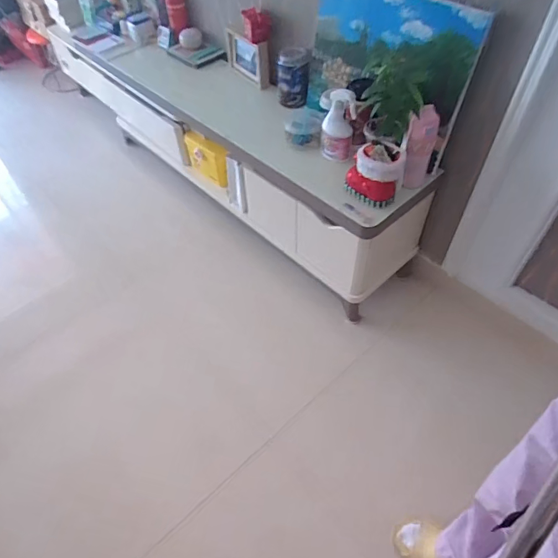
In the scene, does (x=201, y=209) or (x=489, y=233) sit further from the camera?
(x=201, y=209)

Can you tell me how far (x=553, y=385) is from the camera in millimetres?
1245

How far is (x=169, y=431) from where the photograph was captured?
133.5 cm

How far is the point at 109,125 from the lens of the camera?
2.011 meters

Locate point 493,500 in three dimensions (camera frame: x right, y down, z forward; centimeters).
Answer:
(35.9, 37.2, 74.6)

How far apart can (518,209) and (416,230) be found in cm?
28.4

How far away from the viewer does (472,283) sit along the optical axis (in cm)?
131.1

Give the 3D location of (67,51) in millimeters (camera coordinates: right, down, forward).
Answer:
(-966, -1039, 1918)

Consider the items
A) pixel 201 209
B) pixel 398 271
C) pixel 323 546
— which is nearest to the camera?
pixel 323 546

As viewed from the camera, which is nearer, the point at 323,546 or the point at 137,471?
the point at 323,546

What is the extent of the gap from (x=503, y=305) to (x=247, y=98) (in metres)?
1.077

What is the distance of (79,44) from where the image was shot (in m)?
1.758

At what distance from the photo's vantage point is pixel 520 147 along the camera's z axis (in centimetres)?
105.5

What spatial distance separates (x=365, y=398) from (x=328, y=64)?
1004 millimetres

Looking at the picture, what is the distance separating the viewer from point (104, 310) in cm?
189.0

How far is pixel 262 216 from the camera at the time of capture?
146.0 cm

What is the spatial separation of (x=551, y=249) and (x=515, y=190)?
0.173 metres

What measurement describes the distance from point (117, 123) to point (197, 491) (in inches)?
63.60

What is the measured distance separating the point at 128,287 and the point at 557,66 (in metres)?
1.630

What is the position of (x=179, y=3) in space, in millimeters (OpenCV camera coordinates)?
(-363, -997, 1536)

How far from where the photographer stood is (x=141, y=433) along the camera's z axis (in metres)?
1.322

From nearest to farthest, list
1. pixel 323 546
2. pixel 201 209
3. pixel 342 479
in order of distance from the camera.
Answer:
1. pixel 323 546
2. pixel 342 479
3. pixel 201 209
